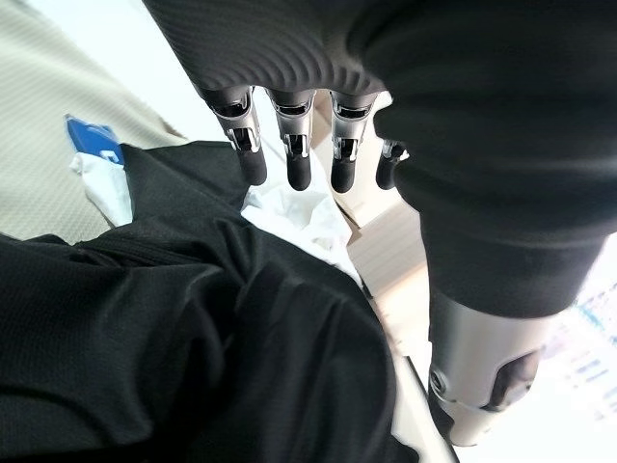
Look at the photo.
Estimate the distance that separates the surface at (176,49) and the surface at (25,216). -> Roughly 16.7 cm
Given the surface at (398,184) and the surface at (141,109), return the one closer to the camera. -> The surface at (398,184)
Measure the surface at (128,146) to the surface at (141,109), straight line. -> Roughly 11.0 cm
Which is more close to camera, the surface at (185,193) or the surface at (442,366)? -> The surface at (442,366)
